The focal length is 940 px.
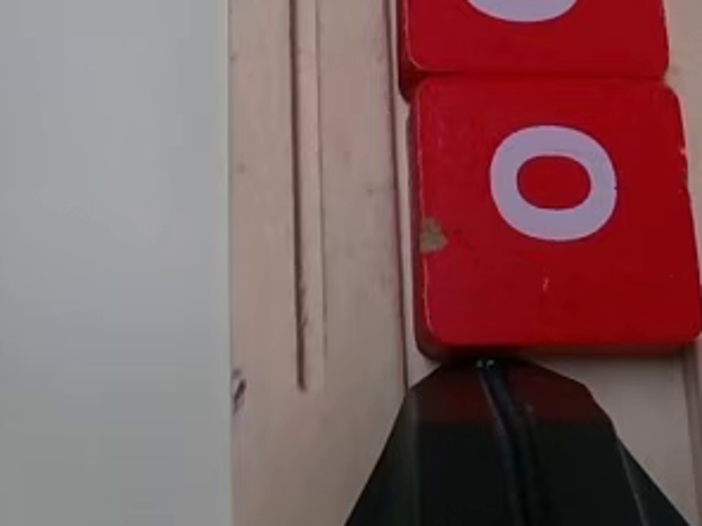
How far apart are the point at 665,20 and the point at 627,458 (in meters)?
0.055

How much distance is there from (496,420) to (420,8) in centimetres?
5.0

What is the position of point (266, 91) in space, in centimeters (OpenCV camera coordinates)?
(-1.0, -2.0, 10.8)

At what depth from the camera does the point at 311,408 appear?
9.9 centimetres

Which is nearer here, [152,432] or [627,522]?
[627,522]

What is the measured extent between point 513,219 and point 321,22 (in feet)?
0.110

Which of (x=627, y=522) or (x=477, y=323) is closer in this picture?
(x=627, y=522)

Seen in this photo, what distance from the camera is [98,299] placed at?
0.356 ft

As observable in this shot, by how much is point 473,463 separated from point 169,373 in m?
0.047

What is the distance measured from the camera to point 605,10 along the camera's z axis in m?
0.105

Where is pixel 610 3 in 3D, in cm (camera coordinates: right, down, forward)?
(2.9, -2.9, 10.6)

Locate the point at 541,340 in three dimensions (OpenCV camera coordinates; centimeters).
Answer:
(1.9, 0.8, 9.3)

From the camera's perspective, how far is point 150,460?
4.09 inches

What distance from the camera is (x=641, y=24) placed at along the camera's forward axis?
0.105 metres

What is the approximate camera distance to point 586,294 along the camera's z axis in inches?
3.74

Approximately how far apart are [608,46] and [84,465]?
0.075 meters

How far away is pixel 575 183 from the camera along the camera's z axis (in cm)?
9.9

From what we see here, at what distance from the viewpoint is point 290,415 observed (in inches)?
3.88

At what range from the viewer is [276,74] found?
0.109 metres

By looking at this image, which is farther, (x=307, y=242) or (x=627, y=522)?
(x=307, y=242)
